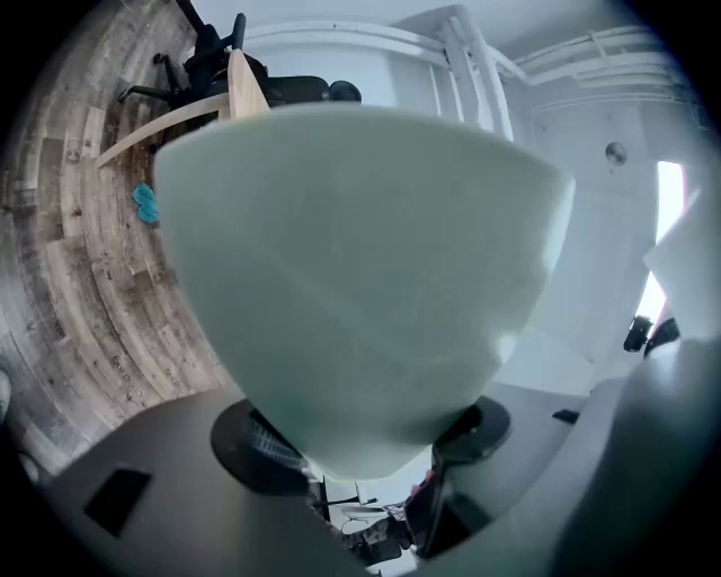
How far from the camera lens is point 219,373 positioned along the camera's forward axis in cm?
90.0
